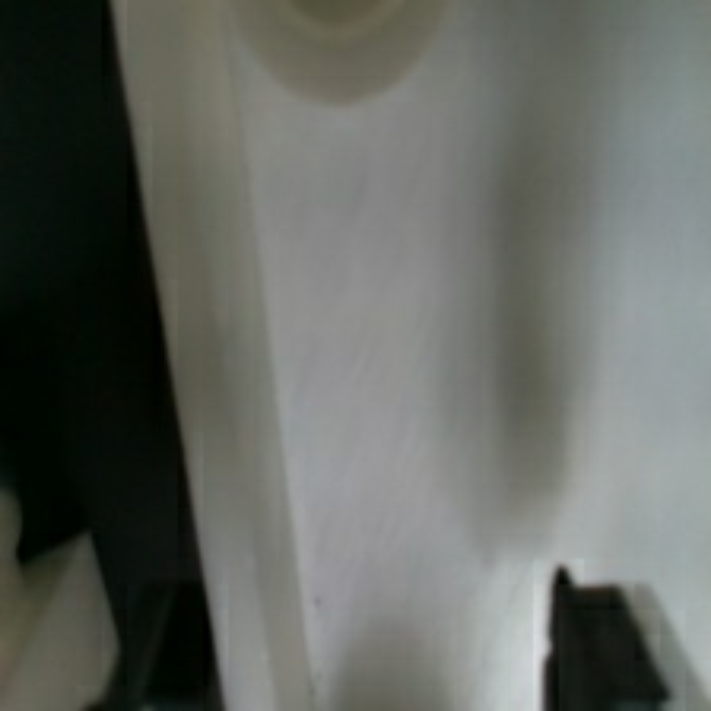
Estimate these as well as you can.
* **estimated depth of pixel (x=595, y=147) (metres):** 0.088
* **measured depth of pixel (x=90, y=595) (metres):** 0.095
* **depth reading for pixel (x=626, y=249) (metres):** 0.091
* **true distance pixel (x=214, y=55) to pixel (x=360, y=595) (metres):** 0.062
